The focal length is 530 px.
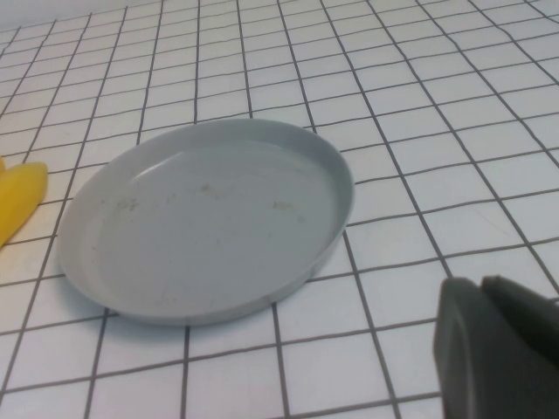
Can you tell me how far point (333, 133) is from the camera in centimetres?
41.8

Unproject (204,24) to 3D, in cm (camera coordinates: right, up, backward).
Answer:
(-8.6, 23.3, -63.2)

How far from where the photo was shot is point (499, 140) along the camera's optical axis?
1.242ft

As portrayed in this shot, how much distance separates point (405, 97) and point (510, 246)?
18.6 cm

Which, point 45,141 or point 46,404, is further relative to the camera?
point 45,141

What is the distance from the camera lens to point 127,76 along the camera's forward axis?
0.550 metres

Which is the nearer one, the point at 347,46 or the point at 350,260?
the point at 350,260

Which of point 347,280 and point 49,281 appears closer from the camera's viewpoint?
point 347,280

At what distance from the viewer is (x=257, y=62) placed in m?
0.534

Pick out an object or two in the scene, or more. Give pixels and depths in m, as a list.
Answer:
- grey plate (204, 219): 0.354 m

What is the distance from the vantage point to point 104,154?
439mm

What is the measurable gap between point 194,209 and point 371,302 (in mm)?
143

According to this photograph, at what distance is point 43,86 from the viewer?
558 mm

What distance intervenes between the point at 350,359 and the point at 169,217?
165 millimetres

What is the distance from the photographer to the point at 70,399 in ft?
0.876

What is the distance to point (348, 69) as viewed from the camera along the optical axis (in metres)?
0.496

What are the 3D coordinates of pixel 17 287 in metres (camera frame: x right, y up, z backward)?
(-0.162, -0.042, -0.333)

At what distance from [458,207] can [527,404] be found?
28.5cm
